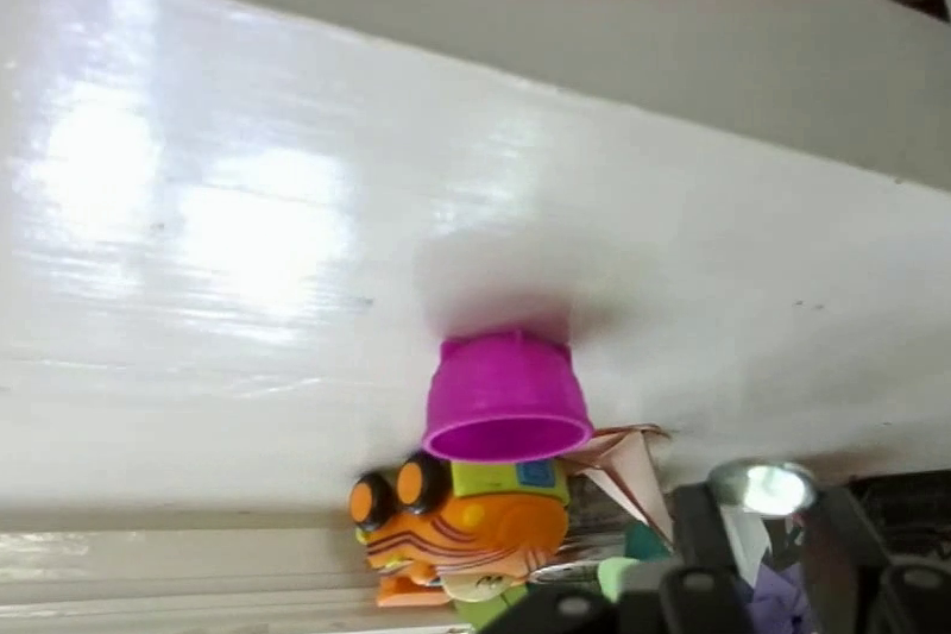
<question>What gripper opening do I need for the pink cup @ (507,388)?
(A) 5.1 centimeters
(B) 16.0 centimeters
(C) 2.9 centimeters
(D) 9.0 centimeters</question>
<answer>(A) 5.1 centimeters</answer>
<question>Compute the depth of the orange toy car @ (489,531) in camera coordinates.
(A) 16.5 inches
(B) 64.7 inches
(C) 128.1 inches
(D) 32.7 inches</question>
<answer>(A) 16.5 inches</answer>
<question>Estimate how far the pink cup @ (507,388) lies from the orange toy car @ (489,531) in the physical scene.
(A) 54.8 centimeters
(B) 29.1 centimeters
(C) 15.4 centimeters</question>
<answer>(C) 15.4 centimeters</answer>
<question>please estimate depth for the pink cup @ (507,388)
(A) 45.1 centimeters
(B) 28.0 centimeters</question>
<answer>(B) 28.0 centimeters</answer>
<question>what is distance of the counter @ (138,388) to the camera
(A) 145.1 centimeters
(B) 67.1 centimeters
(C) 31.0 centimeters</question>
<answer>(C) 31.0 centimeters</answer>
